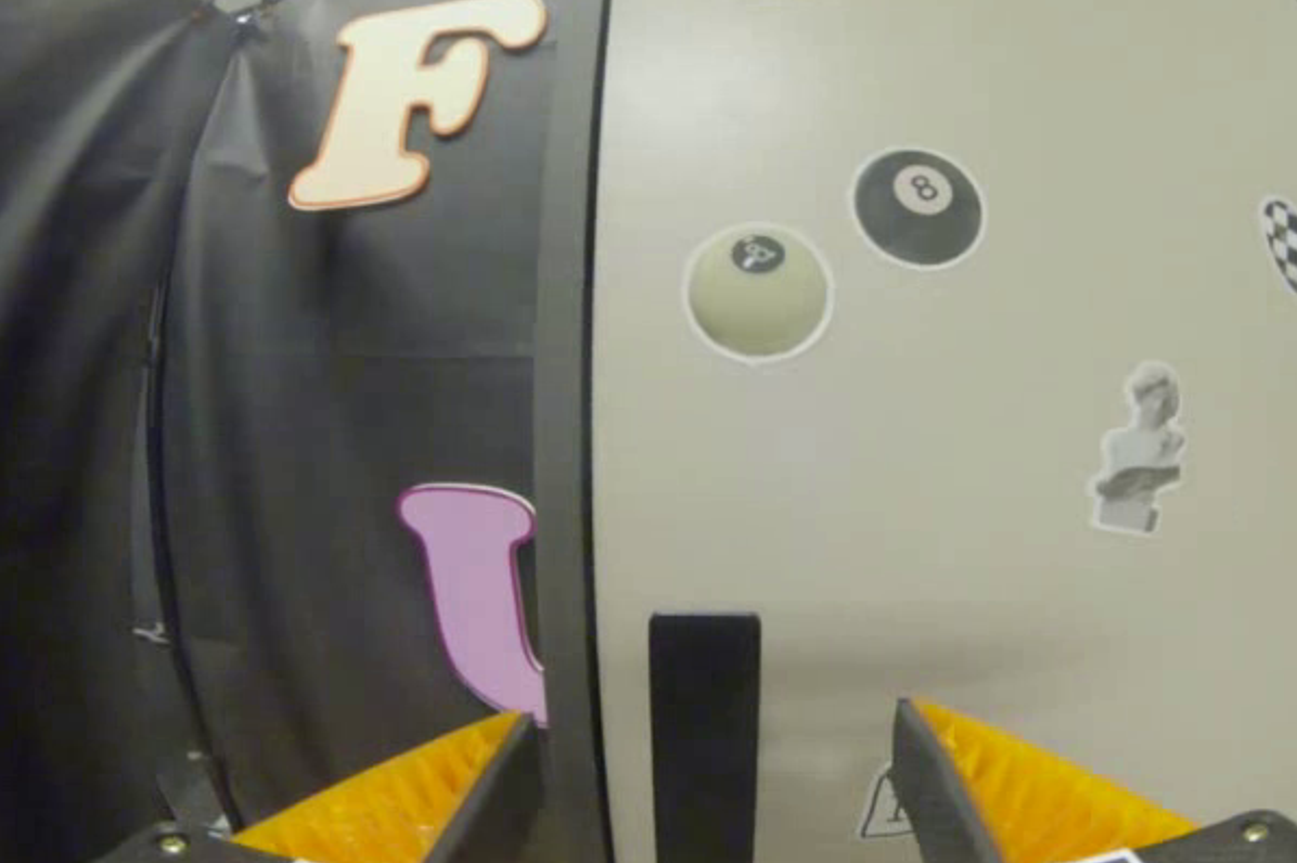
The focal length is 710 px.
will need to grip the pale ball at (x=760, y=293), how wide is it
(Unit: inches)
1.6
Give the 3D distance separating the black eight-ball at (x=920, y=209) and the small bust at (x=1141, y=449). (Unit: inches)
4.6
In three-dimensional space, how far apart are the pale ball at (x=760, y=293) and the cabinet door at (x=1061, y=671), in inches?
6.7
